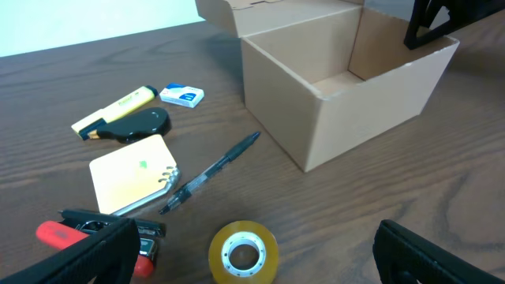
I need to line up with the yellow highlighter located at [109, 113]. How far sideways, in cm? 18.9 centimetres left
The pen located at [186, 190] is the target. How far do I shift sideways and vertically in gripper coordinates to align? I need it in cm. 6.8 centimetres left, then 8.4 centimetres down
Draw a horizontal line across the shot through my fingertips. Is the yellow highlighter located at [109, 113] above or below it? above
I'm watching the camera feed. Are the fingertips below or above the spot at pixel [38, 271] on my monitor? above
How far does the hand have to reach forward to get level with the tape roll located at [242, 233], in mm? ~88 millimetres
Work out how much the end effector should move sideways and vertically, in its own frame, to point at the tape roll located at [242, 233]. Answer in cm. 1.0 centimetres left, then 9.0 centimetres down
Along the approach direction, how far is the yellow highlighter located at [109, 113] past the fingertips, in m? ~0.242 metres
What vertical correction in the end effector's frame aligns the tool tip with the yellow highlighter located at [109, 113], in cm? 4.0 centimetres down
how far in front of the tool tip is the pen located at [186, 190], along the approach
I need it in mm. ~138 millimetres
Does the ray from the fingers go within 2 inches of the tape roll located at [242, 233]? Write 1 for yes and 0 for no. 0
